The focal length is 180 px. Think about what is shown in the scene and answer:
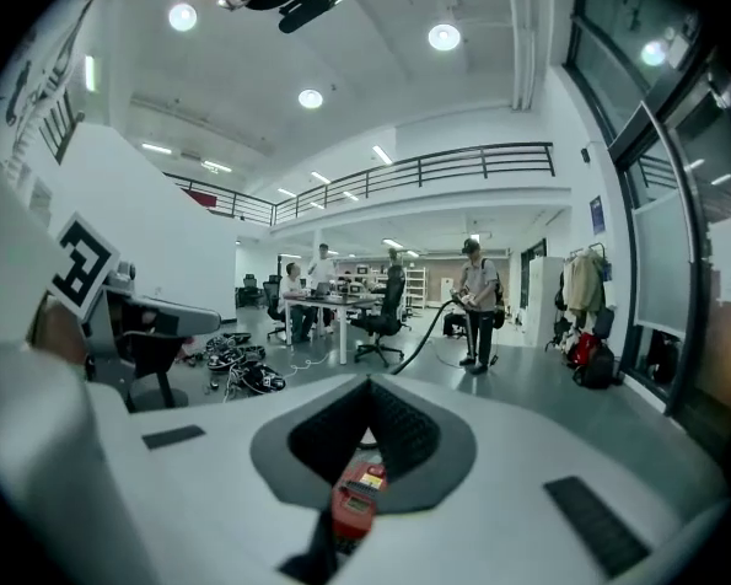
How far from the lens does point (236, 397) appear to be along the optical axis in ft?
4.367

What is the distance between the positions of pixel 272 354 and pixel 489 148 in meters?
5.256

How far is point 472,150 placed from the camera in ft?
9.147

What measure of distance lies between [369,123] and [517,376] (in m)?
6.033

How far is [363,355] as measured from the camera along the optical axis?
8.266 ft

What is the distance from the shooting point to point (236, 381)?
4.854ft

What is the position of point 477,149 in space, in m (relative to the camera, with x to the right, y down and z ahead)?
(2.228, -2.832, 2.727)

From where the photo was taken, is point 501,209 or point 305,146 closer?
point 501,209

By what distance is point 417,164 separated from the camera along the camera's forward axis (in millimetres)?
3463

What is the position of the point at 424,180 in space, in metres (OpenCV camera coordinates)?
(1.242, -2.364, 3.393)

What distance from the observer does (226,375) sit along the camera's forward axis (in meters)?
1.640

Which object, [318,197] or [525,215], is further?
[318,197]

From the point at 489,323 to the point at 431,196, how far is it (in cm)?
251.4

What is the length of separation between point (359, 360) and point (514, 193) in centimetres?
365.7

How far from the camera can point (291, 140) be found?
4.645m

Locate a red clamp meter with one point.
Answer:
(353, 502)

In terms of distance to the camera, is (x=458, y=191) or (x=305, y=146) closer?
(x=458, y=191)

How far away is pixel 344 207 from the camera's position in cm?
415.7
